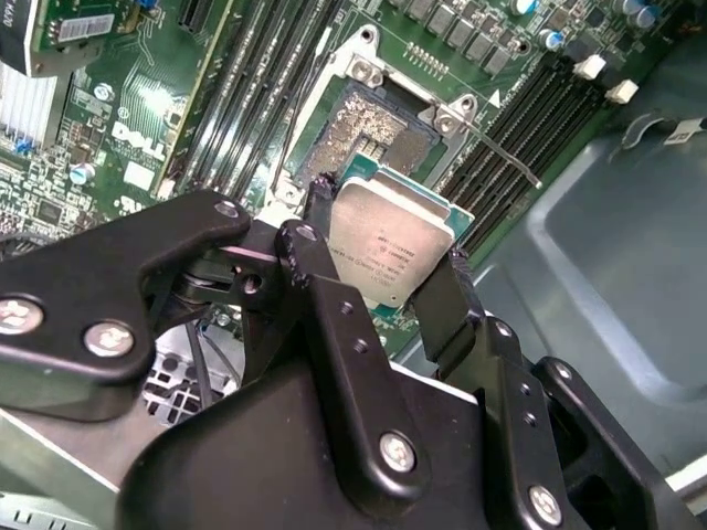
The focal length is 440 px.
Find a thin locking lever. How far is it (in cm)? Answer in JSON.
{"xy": [503, 149], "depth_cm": 21.5}
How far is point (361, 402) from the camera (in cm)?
6.7
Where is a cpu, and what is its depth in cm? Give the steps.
Position in the image: (389, 252)
Opposite edges: (332, 205), (435, 266)
Apparent size = √((435 − 332)² + (266 − 205)²) = 120 px
Physical size ≈ 4.2 cm
Depth = focal length × physical size / apparent size = 440 × 4.2 / 120 = 15.4 cm
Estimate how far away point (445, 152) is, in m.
0.217
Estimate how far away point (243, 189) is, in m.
0.226
